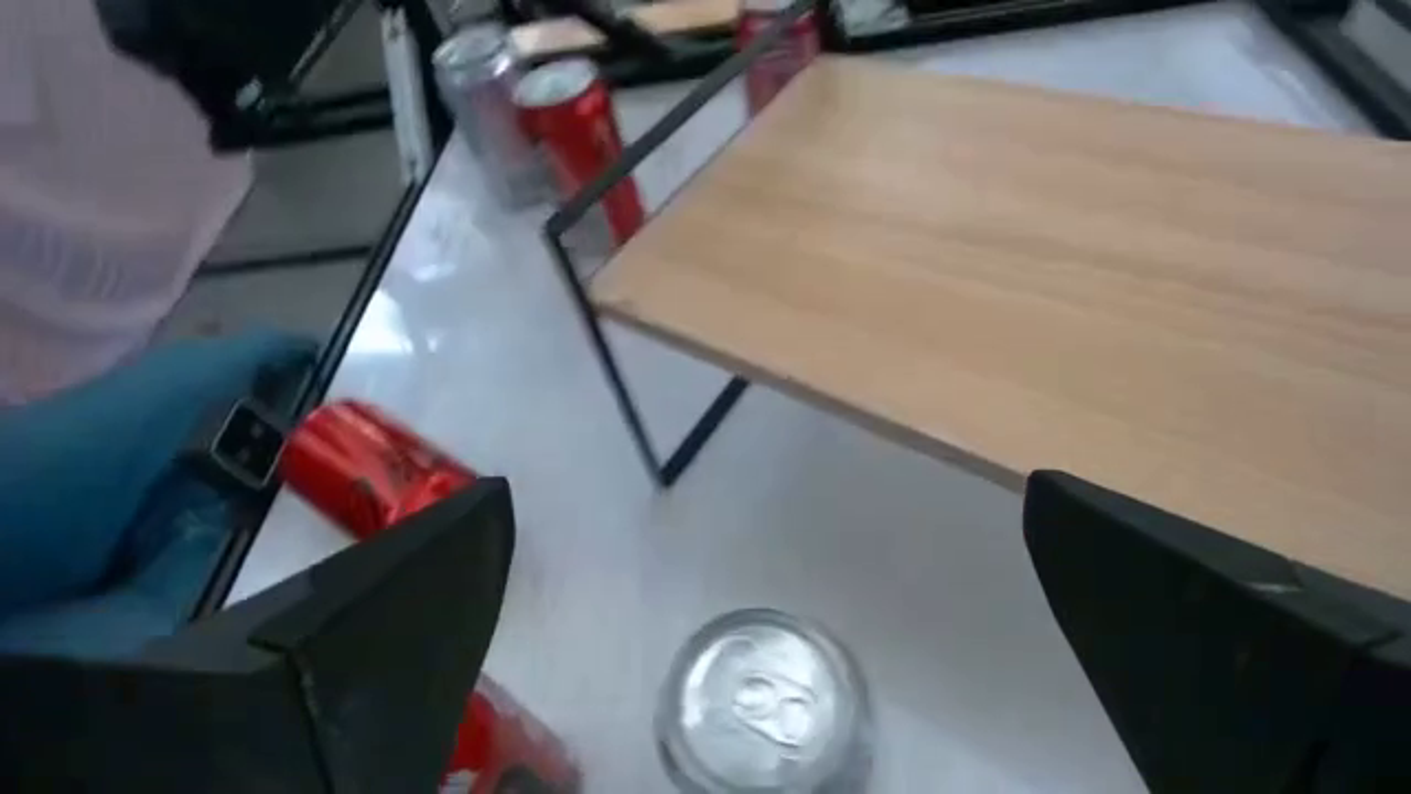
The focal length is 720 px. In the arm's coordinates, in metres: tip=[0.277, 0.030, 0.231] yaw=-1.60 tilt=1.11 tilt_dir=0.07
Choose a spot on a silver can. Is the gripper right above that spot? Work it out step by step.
Silver can: at (761, 706)
Spot straight below the gripper: (825, 750)
Offset right in the picture ≈ -0.016 m
Offset up in the picture ≈ 0.012 m
Picture right, in the arm's axes = (cos(yaw), sin(yaw)) = (cos(-1.60), sin(-1.60)) = (-0.029, -1.000)
Picture up, in the arm's axes = (-sin(yaw), cos(yaw)) = (1.000, -0.029)
Move = offset right · picture right + offset up · picture up = -0.016 · (-0.029, -1.000) + 0.012 · (1.000, -0.029) = (0.012, 0.016) m
Target = tip + move = (0.277, 0.030) + (0.012, 0.016) = (0.289, 0.046) m
Length of the move = √(0.012² + 0.016²) = 0.02000 m
Lined up (within 0.02 m)? 0.02000 ≥ 0.02, so no
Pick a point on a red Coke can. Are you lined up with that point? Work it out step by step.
Red Coke can: at (364, 470)
Spot straight below the gripper: (825, 750)
Offset right in the picture ≈ -0.216 m
Offset up in the picture ≈ 0.154 m
Picture right, in the arm's axes = (cos(yaw), sin(yaw)) = (cos(-1.60), sin(-1.60)) = (-0.029, -1.000)
Picture up, in the arm's axes = (-sin(yaw), cos(yaw)) = (1.000, -0.029)
Move = offset right · picture right + offset up · picture up = -0.216 · (-0.029, -1.000) + 0.154 · (1.000, -0.029) = (0.160, 0.212) m
Target = tip + move = (0.277, 0.030) + (0.160, 0.212) = (0.437, 0.242) m
Length of the move = √(0.160² + 0.212²) = 0.266 m
Lined up (within 0.02 m)? 0.266 ≥ 0.02, so no
